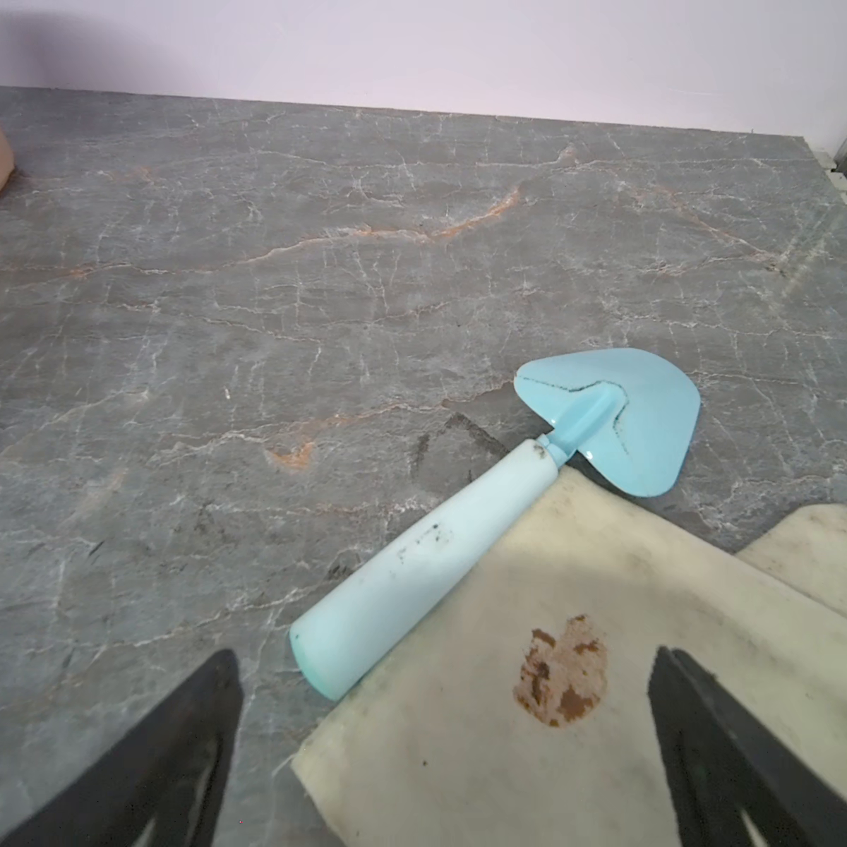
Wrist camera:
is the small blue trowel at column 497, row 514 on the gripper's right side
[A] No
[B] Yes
B
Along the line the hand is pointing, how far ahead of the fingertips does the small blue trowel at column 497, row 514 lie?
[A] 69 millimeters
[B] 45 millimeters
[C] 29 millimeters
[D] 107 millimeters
A
